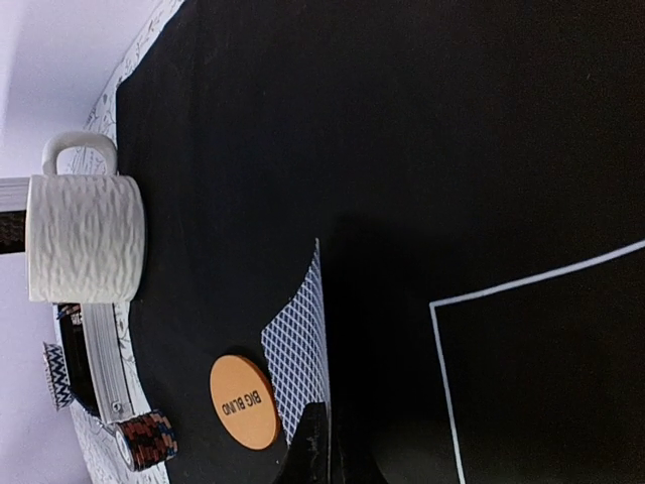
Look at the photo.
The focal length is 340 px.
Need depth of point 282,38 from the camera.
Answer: around 138 mm
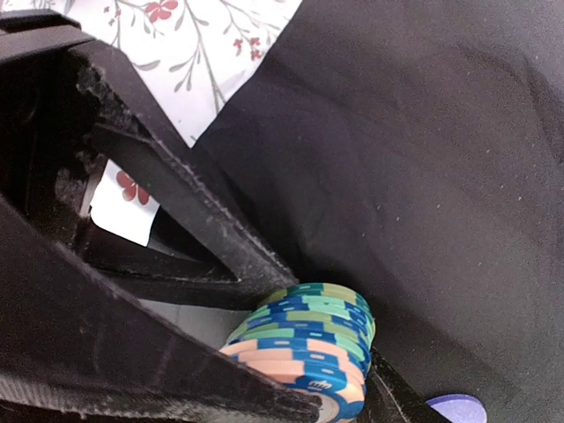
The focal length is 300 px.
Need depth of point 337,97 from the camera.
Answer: around 90 mm
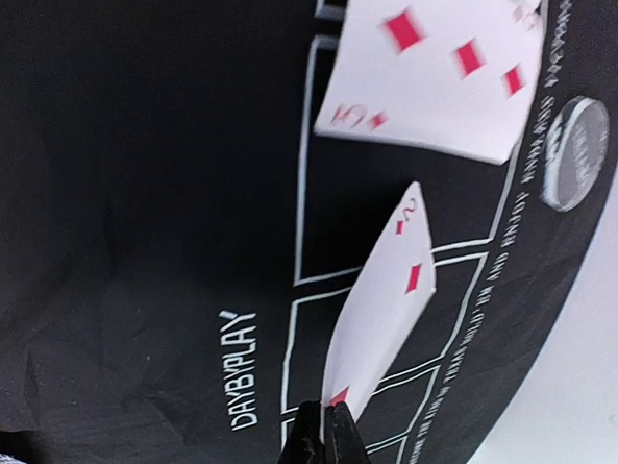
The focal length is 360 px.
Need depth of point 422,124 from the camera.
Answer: around 102 mm
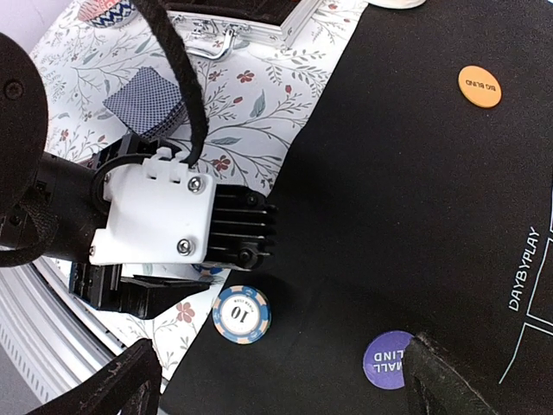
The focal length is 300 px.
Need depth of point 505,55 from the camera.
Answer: around 231 mm
